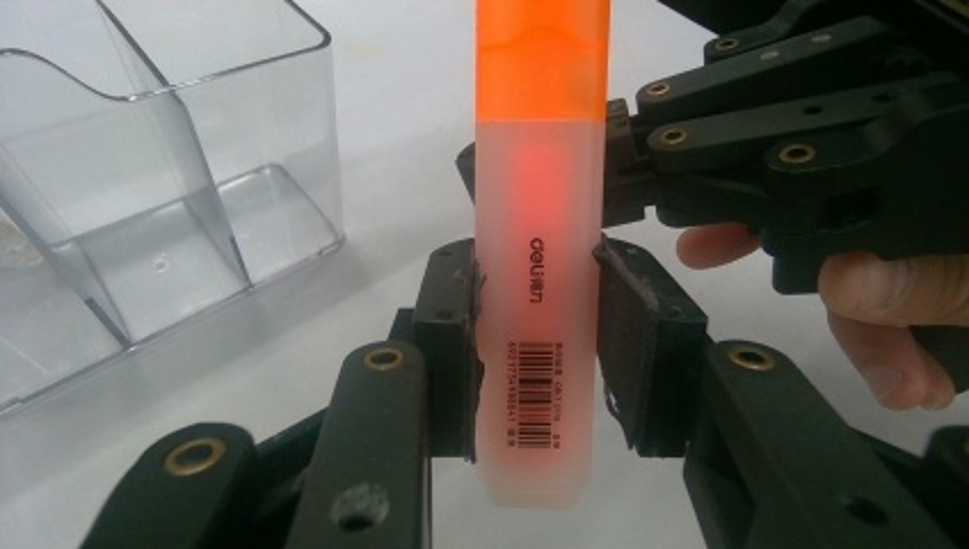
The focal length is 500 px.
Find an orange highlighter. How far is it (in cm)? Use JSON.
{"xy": [542, 37], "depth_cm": 7.7}
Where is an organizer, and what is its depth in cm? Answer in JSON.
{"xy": [170, 165], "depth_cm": 12.7}
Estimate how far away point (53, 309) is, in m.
0.135
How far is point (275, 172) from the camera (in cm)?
15.3
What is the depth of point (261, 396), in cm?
16.1
